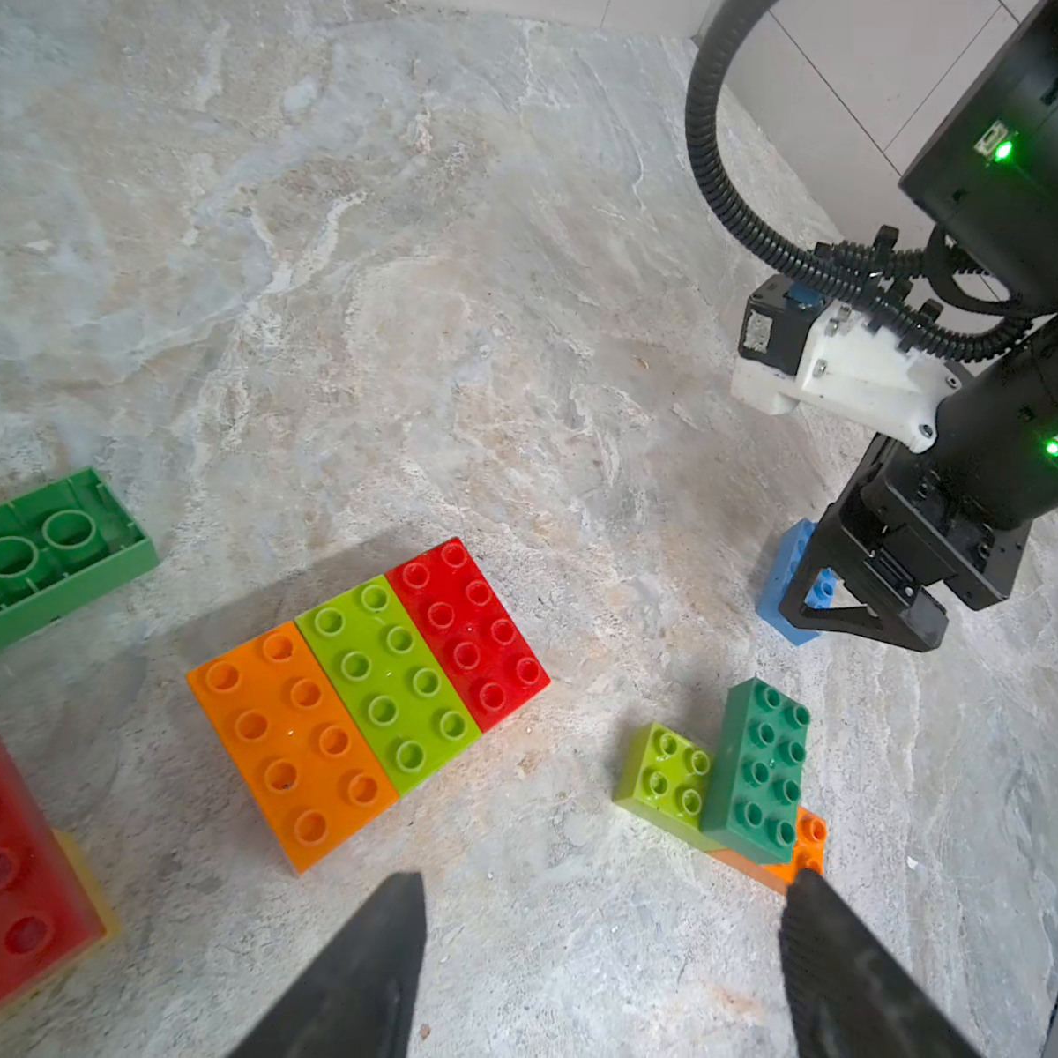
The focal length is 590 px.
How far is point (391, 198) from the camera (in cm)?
33.1
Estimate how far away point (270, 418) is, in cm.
25.0
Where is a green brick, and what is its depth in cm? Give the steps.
Position in the image: (391, 681)
Endpoints: (337, 597), (442, 765)
Size in pixels = √((442 - 337)² + (765 - 597)²) = 198 px
Real size ≈ 6.2 cm
Depth = focal length × real size / size in pixels = 590 × 6.2 / 198 = 18.5 cm
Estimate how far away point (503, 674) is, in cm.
20.9
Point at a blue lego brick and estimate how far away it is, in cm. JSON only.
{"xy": [778, 578], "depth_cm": 32.3}
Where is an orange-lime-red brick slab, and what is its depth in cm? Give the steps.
Position in the image: (285, 725)
Endpoints: (236, 648), (349, 836)
Size in pixels = √((349 - 236)² + (836 - 648)²) = 219 px
Real size ≈ 6.2 cm
Depth = focal length × real size / size in pixels = 590 × 6.2 / 219 = 16.7 cm
